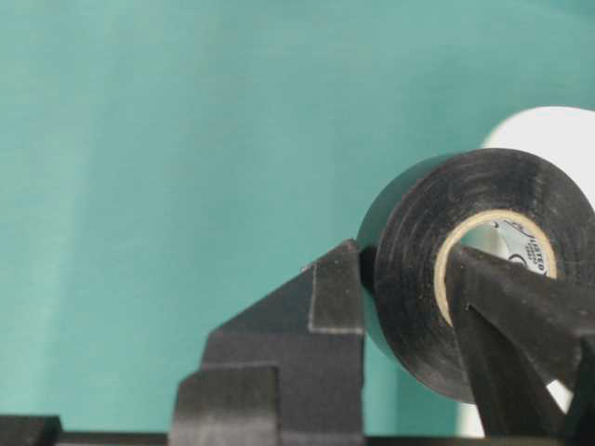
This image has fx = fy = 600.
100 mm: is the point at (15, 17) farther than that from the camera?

yes

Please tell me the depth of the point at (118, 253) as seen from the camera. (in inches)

Roughly 8.3 in from the viewpoint.

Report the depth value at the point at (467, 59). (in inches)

Somewhere near 10.0 in.

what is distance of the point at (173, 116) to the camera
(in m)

I'd estimate 0.223 m.

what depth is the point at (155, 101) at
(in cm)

22.2 cm.

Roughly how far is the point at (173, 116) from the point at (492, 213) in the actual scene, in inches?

About 4.9 in.

